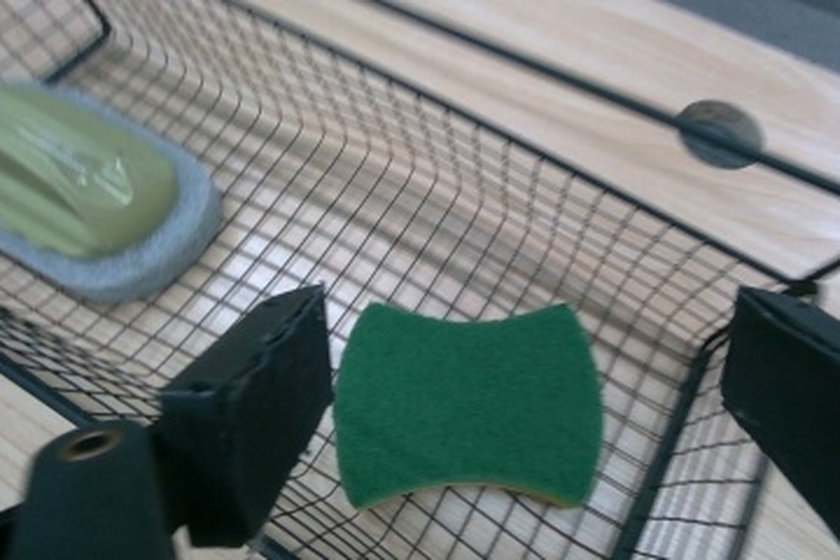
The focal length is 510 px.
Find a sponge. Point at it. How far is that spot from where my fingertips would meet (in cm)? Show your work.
Where the fingertips would meet: pixel (524, 309), depth: about 11.2 cm
Sponge: pixel (470, 402), depth: about 20.3 cm
Ahead = object depth - fingertip depth = 20.3 - 11.2 = 9.1 cm
Right of the fingertips: about -1.5 cm
Down from the fingertips: about 4.3 cm
Straight-line distance = sqrt(ahead^2 + right^2 + down^2) = sqrt(9.1^2 + (-1.5)^2 + 4.3^2) = 10.2 cm
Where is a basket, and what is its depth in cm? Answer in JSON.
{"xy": [393, 204], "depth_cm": 25.4}
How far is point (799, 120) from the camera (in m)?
0.291
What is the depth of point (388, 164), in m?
0.260
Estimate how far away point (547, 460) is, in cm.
19.6
